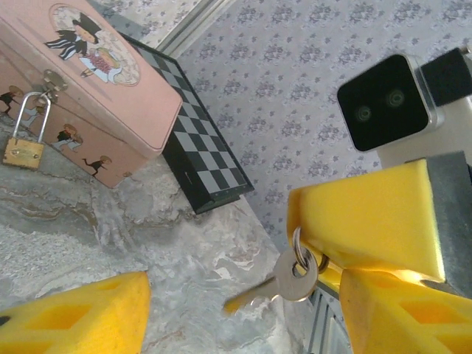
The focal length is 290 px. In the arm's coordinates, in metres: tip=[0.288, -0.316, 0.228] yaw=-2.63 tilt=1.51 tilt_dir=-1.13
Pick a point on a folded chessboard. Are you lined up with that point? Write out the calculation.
Folded chessboard: pixel (199, 155)
Spot straight below the gripper: (243, 286)
Gap right in the picture ≈ 0.064 m, ignoring height (the point only appears left of the landing spot because of the viewpoint)
Gap up in the picture ≈ 0.391 m
Picture right, in the arm's axes = (cos(yaw), sin(yaw)) = (cos(-2.63), sin(-2.63)) = (-0.872, -0.490)
Picture up, in the arm's axes = (-sin(yaw), cos(yaw)) = (0.490, -0.872)
Move = gap right · picture right + gap up · picture up = 0.064 · (-0.872, -0.490) + 0.391 · (0.490, -0.872) = (0.136, -0.372) m
Goal = tip + move = (0.288, -0.316) + (0.136, -0.372) = (0.424, -0.688) m
Length of the move = √(0.136² + (-0.372)²) = 0.396 m
Lined up (within 0.02 m)? 0.396 ≥ 0.02, so no
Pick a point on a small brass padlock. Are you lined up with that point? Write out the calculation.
Small brass padlock: pixel (23, 151)
Spot straight below the gripper: (243, 286)
Gap right in the picture ≈ -0.105 m
Gap up in the picture ≈ 0.181 m
Picture right, in the arm's axes = (cos(yaw), sin(yaw)) = (cos(-2.63), sin(-2.63)) = (-0.872, -0.490)
Picture up, in the arm's axes = (-sin(yaw), cos(yaw)) = (0.490, -0.872)
Move = gap right · picture right + gap up · picture up = -0.105 · (-0.872, -0.490) + 0.181 · (0.490, -0.872) = (0.180, -0.106) m
Goal = tip + move = (0.288, -0.316) + (0.180, -0.106) = (0.468, -0.422) m
Length of the move = √(0.180² + (-0.106)²) = 0.209 m
Lined up (within 0.02 m)? 0.209 ≥ 0.02, so no
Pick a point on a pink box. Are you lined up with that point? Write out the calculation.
Pink box: pixel (88, 96)
Spot straight below the gripper: (243, 286)
Gap right in the picture ≈ -0.101 m
Gap up in the picture ≈ 0.223 m
Picture right, in the arm's axes = (cos(yaw), sin(yaw)) = (cos(-2.63), sin(-2.63)) = (-0.872, -0.490)
Picture up, in the arm's axes = (-sin(yaw), cos(yaw)) = (0.490, -0.872)
Move = gap right · picture right + gap up · picture up = -0.101 · (-0.872, -0.490) + 0.223 · (0.490, -0.872) = (0.197, -0.145) m
Goal = tip + move = (0.288, -0.316) + (0.197, -0.145) = (0.485, -0.461) m
Length of the move = √(0.197² + (-0.145)²) = 0.245 m
Lined up (within 0.02 m)? 0.245 ≥ 0.02, so no
